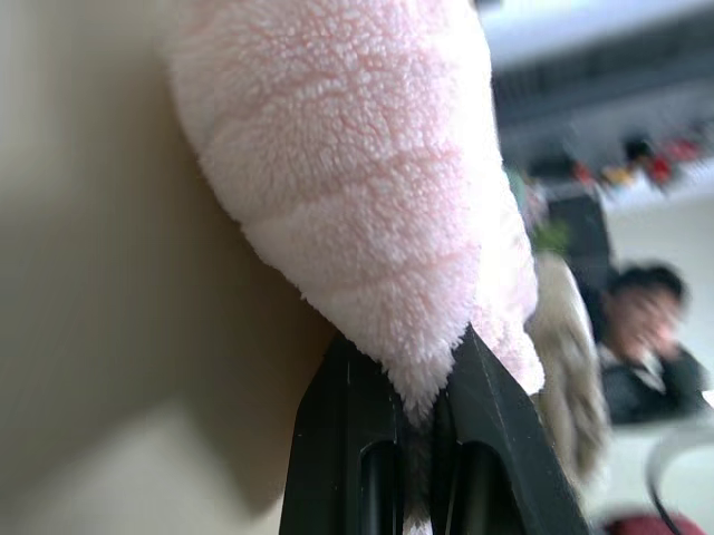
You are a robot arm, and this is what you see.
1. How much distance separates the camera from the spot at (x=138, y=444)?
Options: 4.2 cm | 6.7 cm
6.7 cm
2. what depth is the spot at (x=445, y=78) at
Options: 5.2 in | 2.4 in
2.4 in
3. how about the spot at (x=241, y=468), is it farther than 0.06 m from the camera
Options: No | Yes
Yes
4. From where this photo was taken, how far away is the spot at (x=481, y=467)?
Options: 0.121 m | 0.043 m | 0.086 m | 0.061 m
0.061 m
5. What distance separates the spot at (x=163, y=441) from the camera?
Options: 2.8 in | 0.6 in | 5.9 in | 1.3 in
2.8 in
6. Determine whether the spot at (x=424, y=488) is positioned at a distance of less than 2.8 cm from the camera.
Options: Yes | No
No
